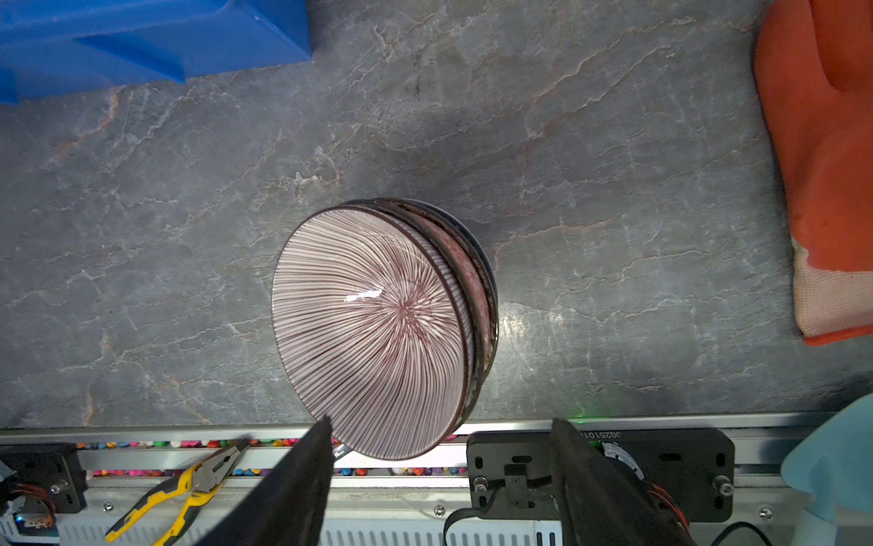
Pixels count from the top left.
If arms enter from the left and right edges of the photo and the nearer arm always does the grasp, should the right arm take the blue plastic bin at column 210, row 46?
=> No
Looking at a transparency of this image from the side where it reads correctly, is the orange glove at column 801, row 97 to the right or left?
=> Right
